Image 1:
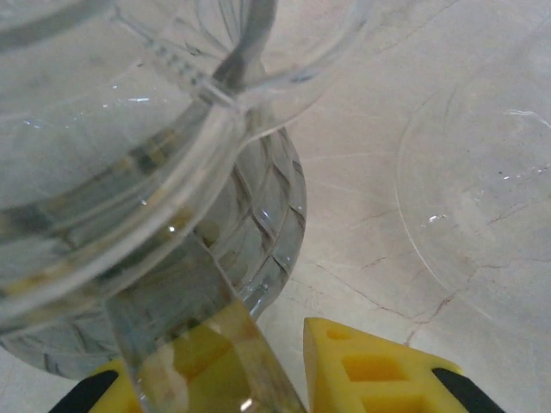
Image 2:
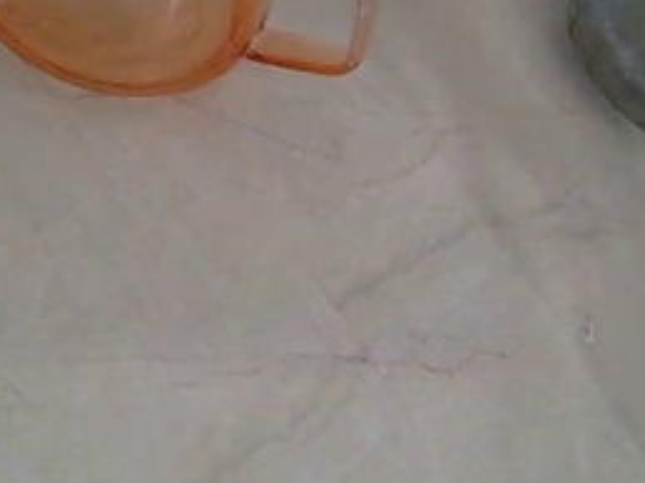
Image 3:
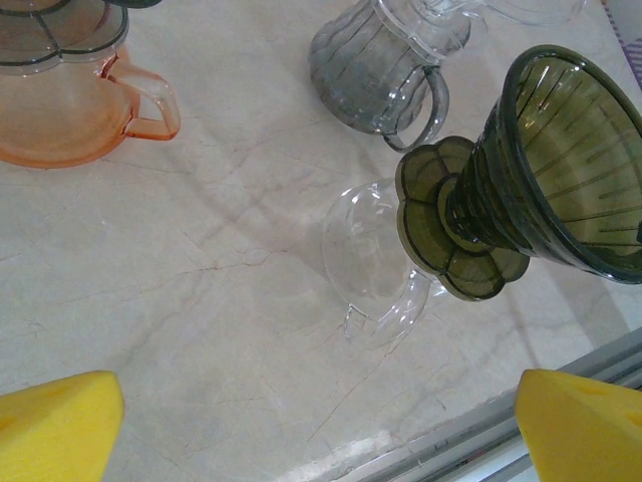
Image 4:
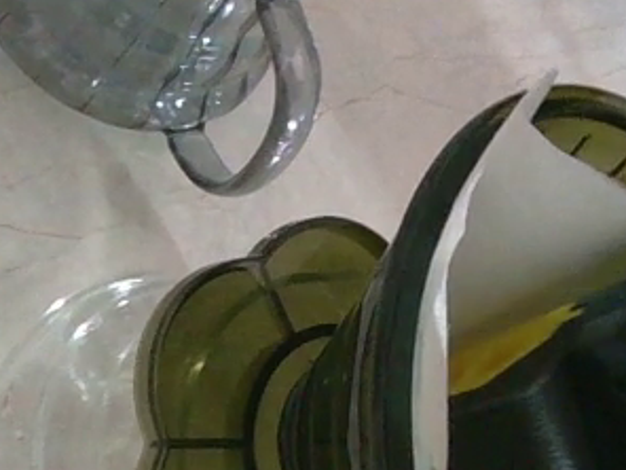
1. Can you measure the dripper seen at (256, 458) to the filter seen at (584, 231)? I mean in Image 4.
0.080 metres
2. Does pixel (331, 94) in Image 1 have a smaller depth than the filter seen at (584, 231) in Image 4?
no
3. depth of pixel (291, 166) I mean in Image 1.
0.141 metres
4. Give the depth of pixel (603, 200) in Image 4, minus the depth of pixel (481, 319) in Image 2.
-0.203 metres
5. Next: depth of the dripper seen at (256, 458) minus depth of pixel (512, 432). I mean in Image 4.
0.056 metres
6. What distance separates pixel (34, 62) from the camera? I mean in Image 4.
0.241 metres
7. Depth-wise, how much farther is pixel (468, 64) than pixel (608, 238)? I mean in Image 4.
0.279 metres
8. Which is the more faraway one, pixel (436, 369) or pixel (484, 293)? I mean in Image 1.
pixel (484, 293)
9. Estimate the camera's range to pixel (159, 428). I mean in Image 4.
0.153 metres
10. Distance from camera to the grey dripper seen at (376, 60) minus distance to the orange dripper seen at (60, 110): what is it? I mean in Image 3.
0.047 metres
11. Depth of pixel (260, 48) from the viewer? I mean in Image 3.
0.321 metres
